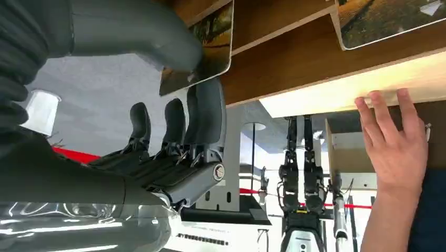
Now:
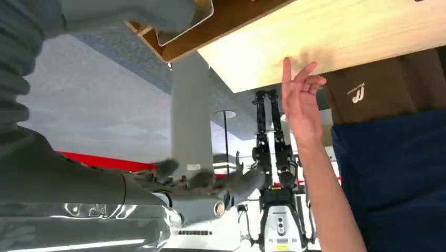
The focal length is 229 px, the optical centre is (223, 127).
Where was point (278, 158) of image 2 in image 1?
[306, 179]
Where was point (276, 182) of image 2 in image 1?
[302, 203]
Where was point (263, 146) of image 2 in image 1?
[292, 165]
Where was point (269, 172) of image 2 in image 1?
[295, 193]
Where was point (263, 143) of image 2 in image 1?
[291, 161]
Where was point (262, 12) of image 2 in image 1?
[354, 70]
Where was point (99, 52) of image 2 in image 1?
[139, 57]
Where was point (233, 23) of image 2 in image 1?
[307, 76]
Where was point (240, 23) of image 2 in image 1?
[317, 78]
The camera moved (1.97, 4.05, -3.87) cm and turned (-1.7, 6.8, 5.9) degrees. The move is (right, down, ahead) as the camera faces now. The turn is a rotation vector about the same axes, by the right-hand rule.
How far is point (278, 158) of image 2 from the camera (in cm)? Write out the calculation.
Same point in image 1: (306, 179)
Lens distortion: small
Without the rotation = (306, 179) rotated by (1.7, -6.8, -5.9) degrees = (280, 163)
Disparity in y = 163 - 158 = 5 px, too small to triangulate
Estimated depth ≈ 197.8 cm
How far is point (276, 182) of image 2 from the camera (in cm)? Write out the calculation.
Same point in image 1: (302, 203)
Lens distortion: small
Without the rotation = (302, 203) rotated by (1.7, -6.8, -5.9) degrees = (279, 186)
Disparity in y = 186 - 182 = 4 px, too small to triangulate
Estimated depth ≈ 196.5 cm
